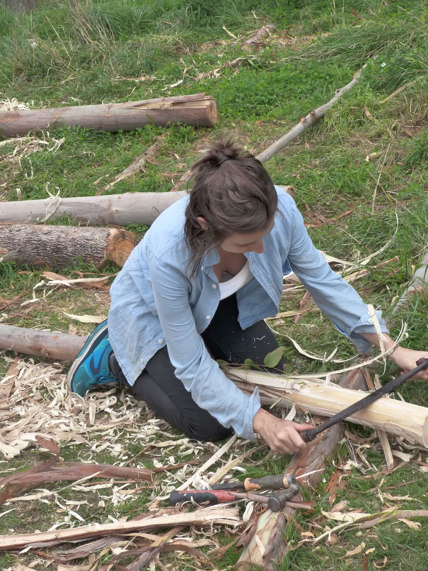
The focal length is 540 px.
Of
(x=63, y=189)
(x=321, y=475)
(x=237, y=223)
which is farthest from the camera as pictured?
(x=63, y=189)

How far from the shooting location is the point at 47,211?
475 centimetres

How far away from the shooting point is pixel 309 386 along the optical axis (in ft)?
8.29

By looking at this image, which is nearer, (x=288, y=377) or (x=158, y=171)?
(x=288, y=377)

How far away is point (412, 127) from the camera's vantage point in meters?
4.96

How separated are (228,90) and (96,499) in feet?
16.5

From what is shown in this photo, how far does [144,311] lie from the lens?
8.73ft

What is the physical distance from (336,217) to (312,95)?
7.30 ft

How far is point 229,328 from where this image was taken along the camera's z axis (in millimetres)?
2928

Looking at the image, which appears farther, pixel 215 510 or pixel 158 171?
pixel 158 171

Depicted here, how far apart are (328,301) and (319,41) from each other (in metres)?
5.27

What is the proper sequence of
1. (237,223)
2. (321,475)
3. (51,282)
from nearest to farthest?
1. (237,223)
2. (321,475)
3. (51,282)

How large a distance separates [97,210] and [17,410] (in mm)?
2062

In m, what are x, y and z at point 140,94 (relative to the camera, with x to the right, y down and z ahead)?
(-0.93, -2.44, 6.90)

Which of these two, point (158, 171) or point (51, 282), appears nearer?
point (51, 282)

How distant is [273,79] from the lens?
6.30 metres

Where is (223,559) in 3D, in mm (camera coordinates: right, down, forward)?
(36, 1073, 2113)

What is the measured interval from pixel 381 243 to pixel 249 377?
1.66 meters

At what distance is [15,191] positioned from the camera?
546 cm

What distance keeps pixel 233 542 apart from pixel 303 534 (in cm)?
27

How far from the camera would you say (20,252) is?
4.41m

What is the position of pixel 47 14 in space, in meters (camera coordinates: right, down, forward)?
(-2.69, -4.38, 8.75)

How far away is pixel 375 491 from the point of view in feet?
7.43
